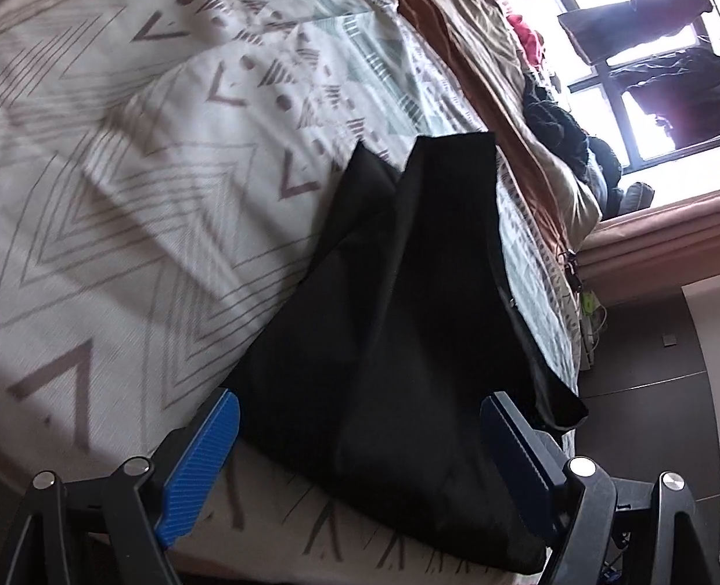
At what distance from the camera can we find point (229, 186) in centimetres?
18.8

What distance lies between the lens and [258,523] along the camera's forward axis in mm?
146

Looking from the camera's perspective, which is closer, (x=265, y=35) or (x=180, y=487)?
(x=180, y=487)

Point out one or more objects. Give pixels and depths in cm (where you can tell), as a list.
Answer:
- black garment (418, 324)
- patterned bedspread (139, 150): 14.1 cm
- window (644, 57)

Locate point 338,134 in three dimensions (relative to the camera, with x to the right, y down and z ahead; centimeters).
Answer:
(-1.9, -13.9, 29.5)

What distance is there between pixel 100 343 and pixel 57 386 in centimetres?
2.7

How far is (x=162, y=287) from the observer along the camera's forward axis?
0.144 metres

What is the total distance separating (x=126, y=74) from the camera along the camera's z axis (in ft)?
0.460

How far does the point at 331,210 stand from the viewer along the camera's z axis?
0.818 feet

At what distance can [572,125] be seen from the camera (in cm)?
109.2

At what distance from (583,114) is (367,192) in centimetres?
246.3

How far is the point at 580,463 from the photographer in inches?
2.69

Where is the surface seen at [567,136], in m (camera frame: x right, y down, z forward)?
(0.779, -0.588, 1.088)

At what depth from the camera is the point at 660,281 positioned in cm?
148.0

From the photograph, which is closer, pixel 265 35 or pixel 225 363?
pixel 225 363

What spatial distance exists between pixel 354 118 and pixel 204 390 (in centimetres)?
29.7

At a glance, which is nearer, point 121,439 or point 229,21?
point 121,439

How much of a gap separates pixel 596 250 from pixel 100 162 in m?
1.924
